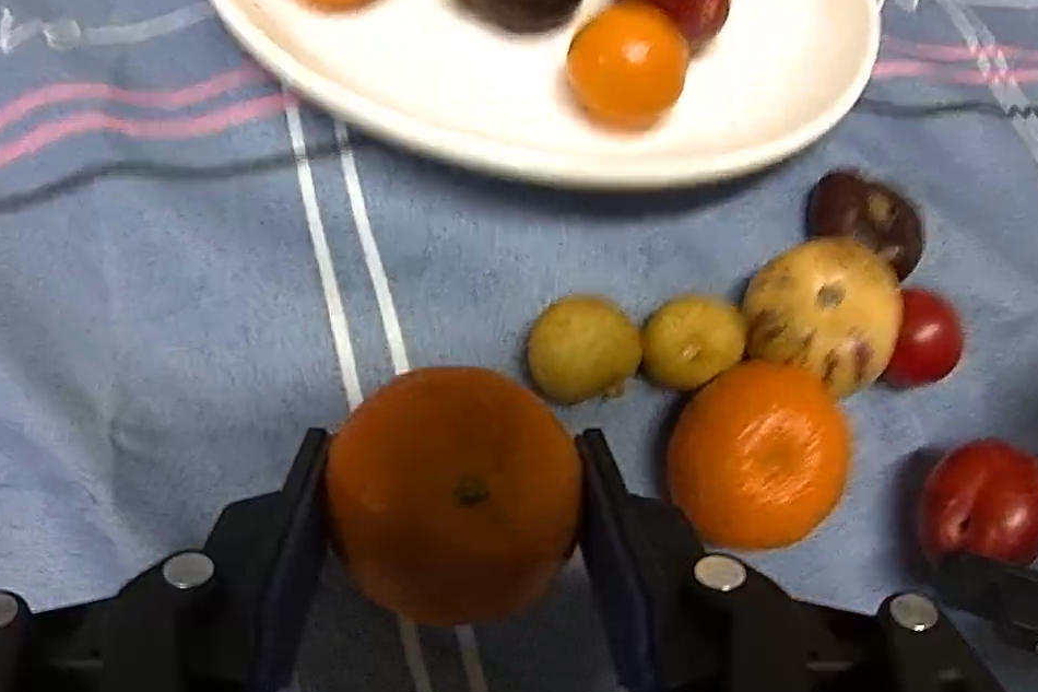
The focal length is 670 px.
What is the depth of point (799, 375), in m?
0.141
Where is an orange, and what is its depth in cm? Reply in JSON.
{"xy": [453, 474], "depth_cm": 9.5}
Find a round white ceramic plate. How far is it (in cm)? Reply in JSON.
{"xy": [411, 70], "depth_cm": 20.0}
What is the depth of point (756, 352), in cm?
16.1
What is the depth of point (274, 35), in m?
0.180
